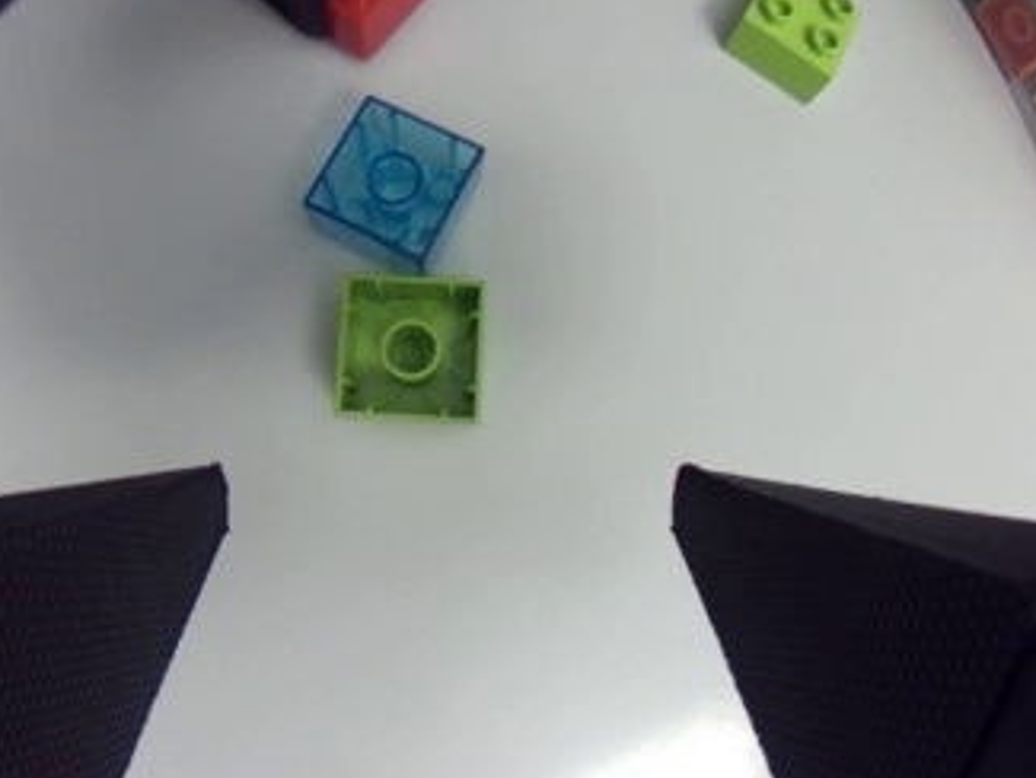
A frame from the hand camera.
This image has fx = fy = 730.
Between the translucent blue brick at pixel <393, 186> and the lime-green brick at pixel <795, 27>, the distance is 12 centimeters.
The translucent blue brick at pixel <393, 186> is roughly 3 centimeters across.
Looking through the camera, the lime-green brick at pixel <795, 27> is about 18 centimeters away.
